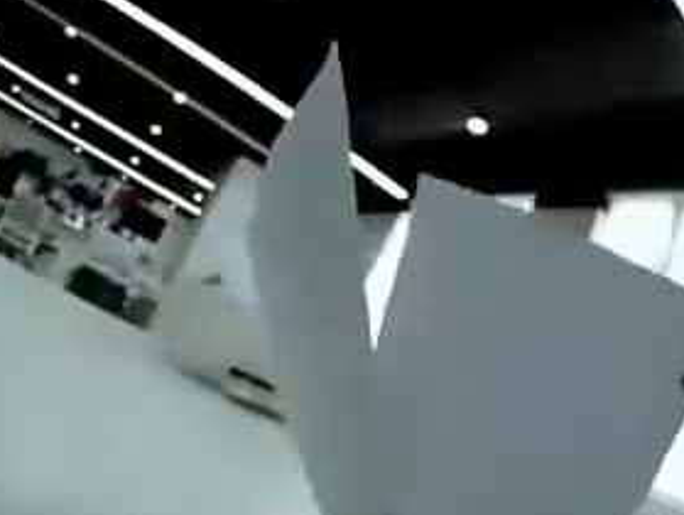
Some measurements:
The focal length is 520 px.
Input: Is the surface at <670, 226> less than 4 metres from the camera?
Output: yes
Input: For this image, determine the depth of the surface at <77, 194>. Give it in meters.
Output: about 5.30 metres
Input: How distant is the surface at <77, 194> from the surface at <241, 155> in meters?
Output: about 2.06 metres
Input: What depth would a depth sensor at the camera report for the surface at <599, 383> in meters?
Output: about 0.24 metres
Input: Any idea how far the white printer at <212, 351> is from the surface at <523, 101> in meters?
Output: about 3.06 metres
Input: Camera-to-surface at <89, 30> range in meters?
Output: about 4.69 metres
